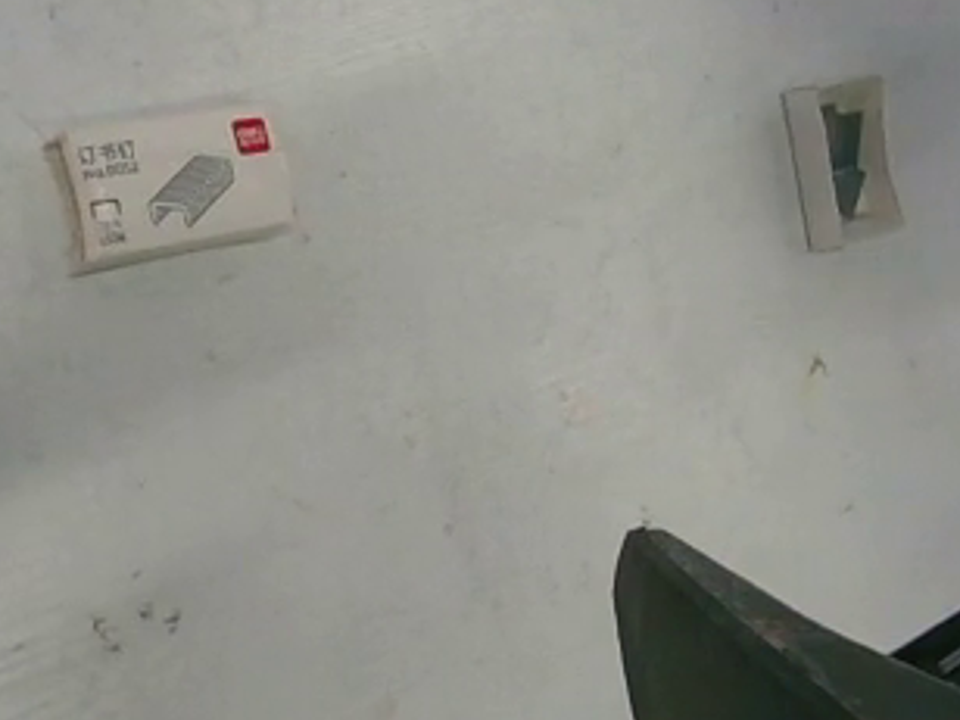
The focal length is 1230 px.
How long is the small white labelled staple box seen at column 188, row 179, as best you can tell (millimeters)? 51 millimeters
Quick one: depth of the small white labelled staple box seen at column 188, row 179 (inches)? 11.2 inches
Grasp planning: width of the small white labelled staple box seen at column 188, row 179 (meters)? 0.033 meters
